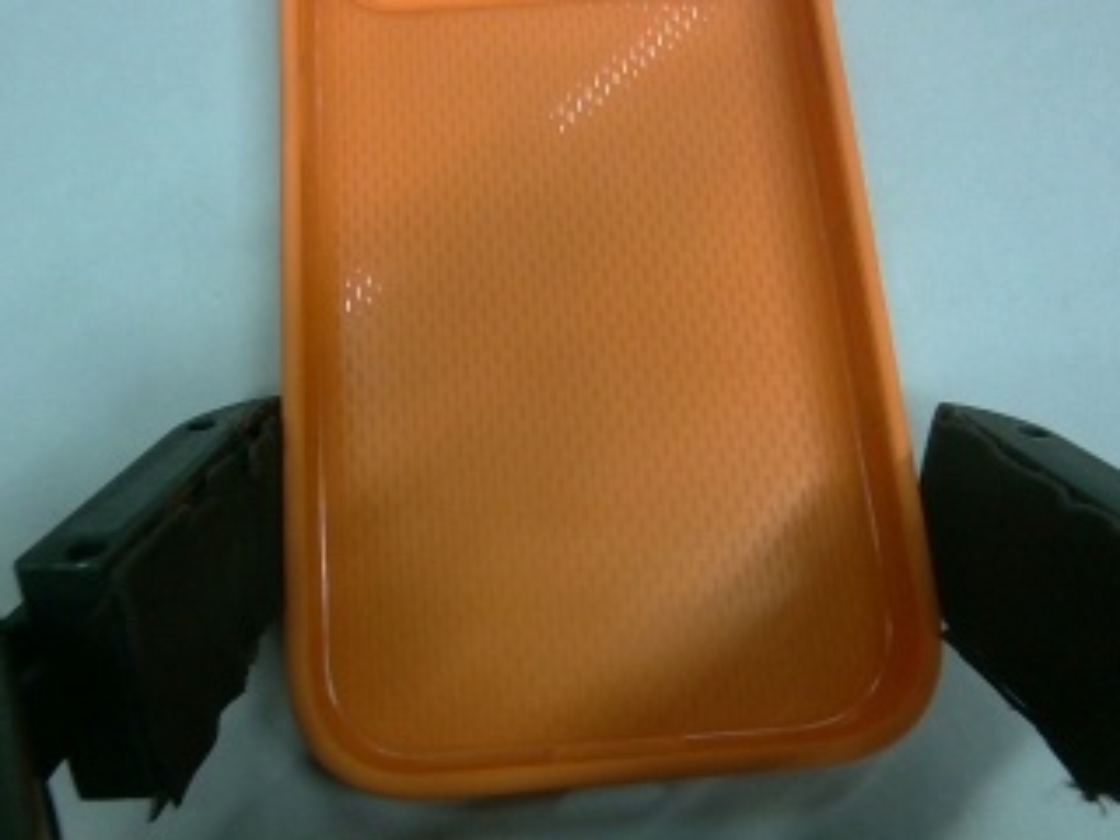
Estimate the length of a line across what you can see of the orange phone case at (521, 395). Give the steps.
Actual span ≈ 7.1 cm
Edge pixels: (289, 398), (898, 391)
Span in pixels = √((898 − 289)² + (398 − 391)²) = 609 px
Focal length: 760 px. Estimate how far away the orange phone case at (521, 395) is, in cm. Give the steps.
Distance = focal length × actual span ÷ span in pixels = 760 × 7.1 ÷ 609 = 8.9 cm
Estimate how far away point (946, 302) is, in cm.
10.6
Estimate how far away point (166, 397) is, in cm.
10.3
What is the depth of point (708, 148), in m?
0.099
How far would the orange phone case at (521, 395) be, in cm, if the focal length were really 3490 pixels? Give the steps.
Distance = focal length × actual span ÷ span in pixels = 3490 × 7.1 ÷ 609 = 40.7 cm
